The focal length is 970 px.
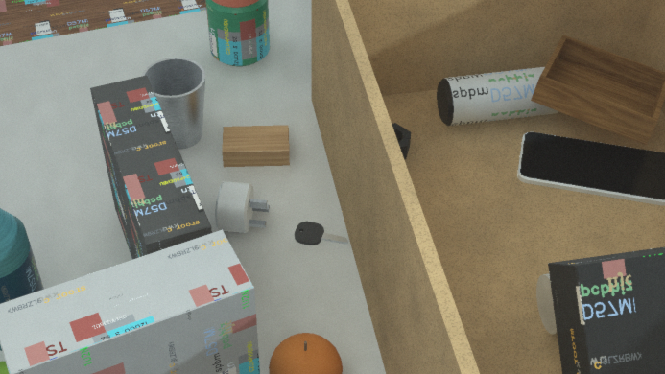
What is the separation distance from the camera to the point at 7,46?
1.186 meters

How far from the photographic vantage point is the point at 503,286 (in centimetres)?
92.4

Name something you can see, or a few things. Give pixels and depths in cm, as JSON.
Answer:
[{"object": "jar", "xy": [238, 15], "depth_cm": 110.6}, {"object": "key", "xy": [315, 234], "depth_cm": 96.7}, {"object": "cup", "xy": [179, 106], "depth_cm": 100.7}]

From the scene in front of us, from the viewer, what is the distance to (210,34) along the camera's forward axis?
1147 millimetres

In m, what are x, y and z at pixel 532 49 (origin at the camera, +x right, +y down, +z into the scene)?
(0.229, -0.158, 1.117)

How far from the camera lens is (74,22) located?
9.086 feet

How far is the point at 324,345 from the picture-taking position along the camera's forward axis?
0.810 meters

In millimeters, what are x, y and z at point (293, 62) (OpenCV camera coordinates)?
(-47, -150, 1171)

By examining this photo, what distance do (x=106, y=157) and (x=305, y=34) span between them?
389mm

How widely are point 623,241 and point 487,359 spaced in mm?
208

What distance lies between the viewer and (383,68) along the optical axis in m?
1.096

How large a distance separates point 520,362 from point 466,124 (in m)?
0.321

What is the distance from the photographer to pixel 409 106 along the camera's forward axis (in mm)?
1110

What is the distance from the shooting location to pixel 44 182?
101.9 cm
